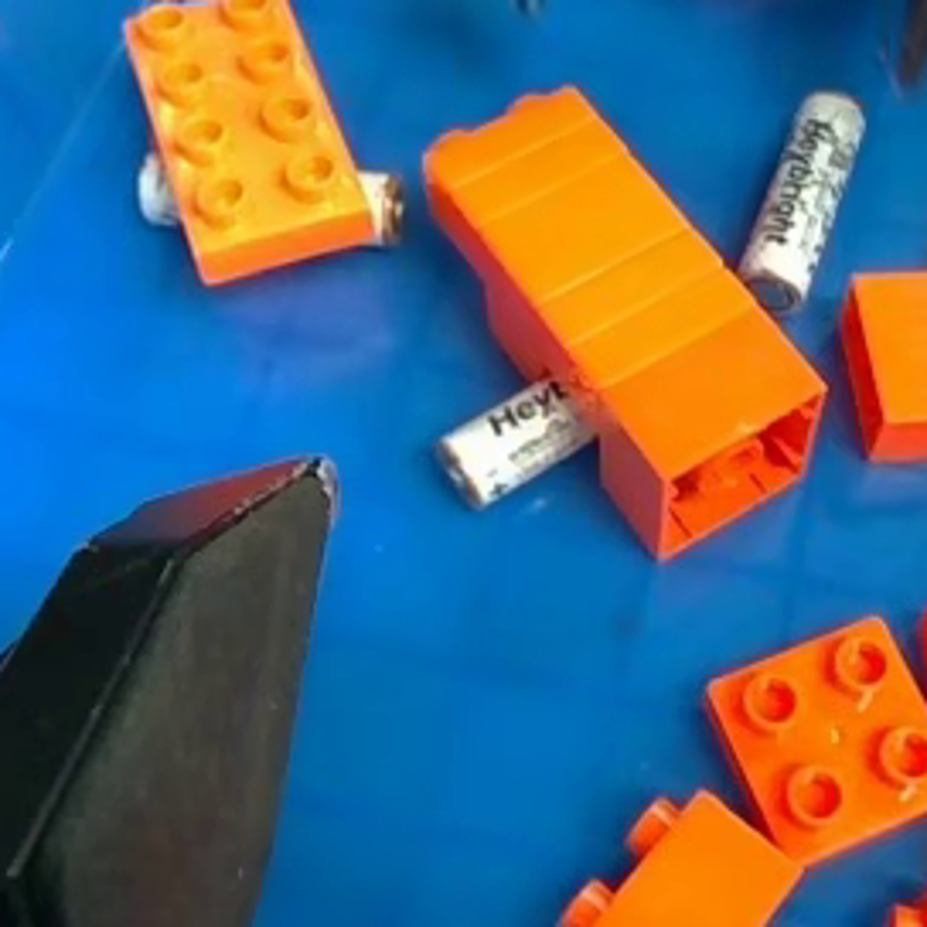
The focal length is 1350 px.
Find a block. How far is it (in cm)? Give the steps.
Position in the image: (826, 727)
Opposite edges: (788, 650), (880, 833)
Size in the image = sqrt((880 - 788)**2 + (833 - 650)**2) = 205 px
True size ~ 2.9 cm
Distance = focal length * true size / size in the image = 1350 * 2.9 / 205 = 19.1 cm
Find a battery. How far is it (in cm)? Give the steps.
Position in the image: (509, 444)
Opposite edges: (453, 478), (573, 407)
Size in the image = sqrt((573 - 453)**2 + (478 - 407)**2) = 139 px
True size ~ 2.2 cm
Distance = focal length * true size / size in the image = 1350 * 2.2 / 139 = 21.4 cm
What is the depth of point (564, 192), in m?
0.21
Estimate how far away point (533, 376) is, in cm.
22.3
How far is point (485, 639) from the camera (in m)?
0.21
